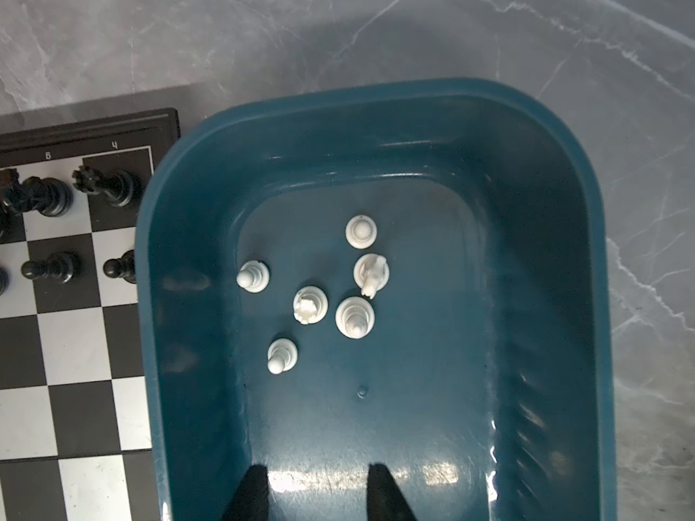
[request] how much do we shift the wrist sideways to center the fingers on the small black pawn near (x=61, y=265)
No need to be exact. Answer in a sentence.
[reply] Relative to the jaws, the side-to-side position of the small black pawn near (x=61, y=265) is 5 inches left.
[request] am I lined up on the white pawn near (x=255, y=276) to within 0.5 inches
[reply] No.
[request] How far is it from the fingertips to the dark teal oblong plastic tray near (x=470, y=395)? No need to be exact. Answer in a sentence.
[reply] The gap between the jaw tips and the dark teal oblong plastic tray near (x=470, y=395) is about 5 inches.
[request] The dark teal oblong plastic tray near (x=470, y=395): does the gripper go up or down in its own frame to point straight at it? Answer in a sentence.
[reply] For pointing at the dark teal oblong plastic tray near (x=470, y=395), the required vertical shift in the gripper's frame is down.
